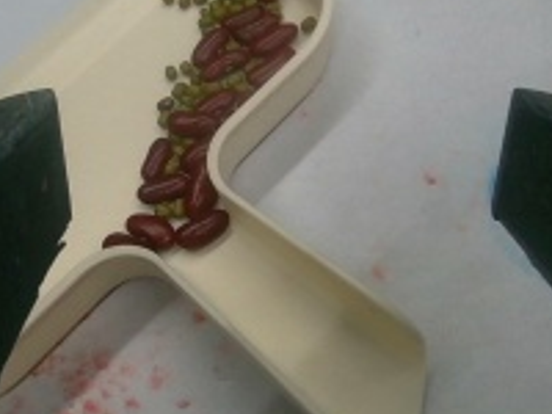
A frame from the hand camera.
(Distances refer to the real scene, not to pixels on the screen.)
Q1. Between the point at column 296, row 17 and the point at column 150, row 235, how far is it? Round it. Tell me briefly.
A1. Looks like 9cm.

Q2. between the point at column 81, row 401 and the point at column 296, row 17 which is further from camera
Answer in a sentence.
A2. My answer is the point at column 296, row 17.

Q3. Looking at this photo, what's the depth of the point at column 20, row 282? Round it. Tell me briefly.
A3. Looks like 9cm.

Q4. What's the distance from my viewpoint to the point at column 17, row 200? Round it. Tell me briefly.
A4. 9cm from the camera.

Q5. Checking: how far is the point at column 95, row 244 from my camera right now? Round it. Tell me briefly.
A5. About 17cm.

Q6. Say the depth of the point at column 465, row 219. Round it. Answer in a sentence.
A6. Its depth is about 15cm.

Q7. The point at column 150, row 235 is how far from the camera? Round it. Answer in a sentence.
A7. I'd estimate 16cm.

